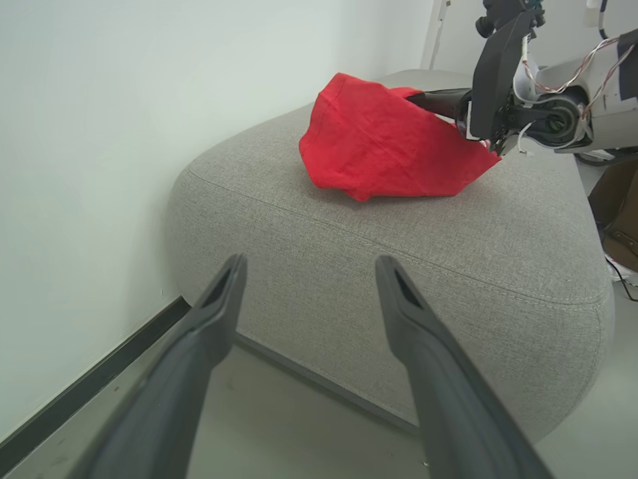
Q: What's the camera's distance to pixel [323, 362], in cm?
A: 41.2 cm
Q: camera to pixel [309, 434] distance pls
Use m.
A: 0.470 m
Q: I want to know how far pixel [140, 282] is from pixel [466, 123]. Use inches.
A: 19.6 in
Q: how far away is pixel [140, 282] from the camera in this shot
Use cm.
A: 50.4 cm
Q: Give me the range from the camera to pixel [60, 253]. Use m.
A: 0.375 m
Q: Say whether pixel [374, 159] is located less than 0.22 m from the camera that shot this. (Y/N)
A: N
